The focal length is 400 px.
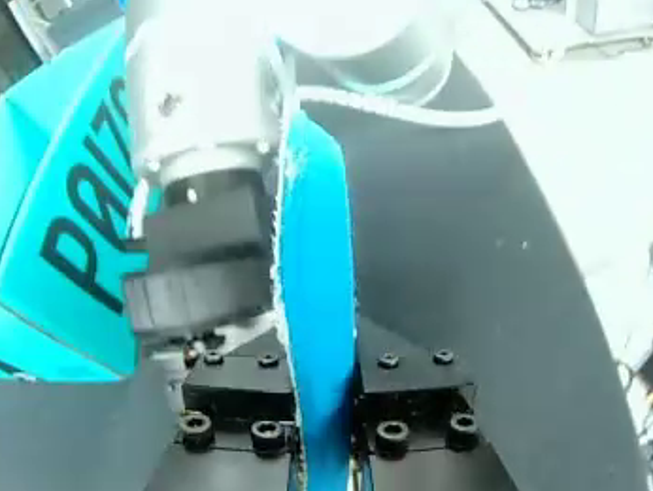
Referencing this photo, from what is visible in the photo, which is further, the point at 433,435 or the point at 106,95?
the point at 106,95

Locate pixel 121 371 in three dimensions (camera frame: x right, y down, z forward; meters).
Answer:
(-0.175, 0.115, 0.303)

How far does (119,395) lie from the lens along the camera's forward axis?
1.010 ft

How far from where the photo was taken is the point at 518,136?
1.252 metres

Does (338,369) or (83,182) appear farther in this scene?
(83,182)

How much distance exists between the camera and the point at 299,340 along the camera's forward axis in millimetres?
83

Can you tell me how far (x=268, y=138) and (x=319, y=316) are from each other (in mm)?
153

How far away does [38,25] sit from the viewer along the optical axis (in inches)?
109.99

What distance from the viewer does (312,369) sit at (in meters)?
0.086

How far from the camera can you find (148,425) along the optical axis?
11.30 inches

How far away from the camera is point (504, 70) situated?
143.8 cm

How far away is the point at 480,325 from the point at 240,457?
229 mm

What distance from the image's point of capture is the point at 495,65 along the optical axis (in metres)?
1.470

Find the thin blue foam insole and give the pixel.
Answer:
[319, 263]

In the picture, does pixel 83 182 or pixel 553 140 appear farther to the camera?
pixel 553 140

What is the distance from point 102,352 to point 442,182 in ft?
1.064

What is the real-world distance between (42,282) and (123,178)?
159mm

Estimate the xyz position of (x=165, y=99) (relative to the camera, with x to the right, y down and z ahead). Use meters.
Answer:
(-0.088, -0.076, 0.192)
